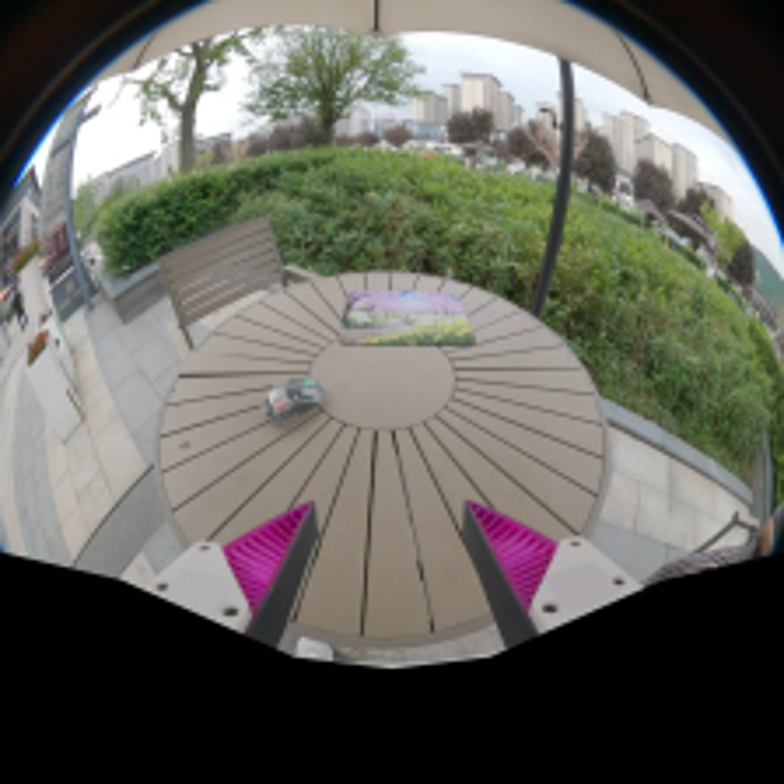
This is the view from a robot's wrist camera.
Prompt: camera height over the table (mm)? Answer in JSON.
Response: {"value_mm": 356}

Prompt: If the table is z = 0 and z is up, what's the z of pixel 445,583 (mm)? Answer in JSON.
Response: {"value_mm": 0}

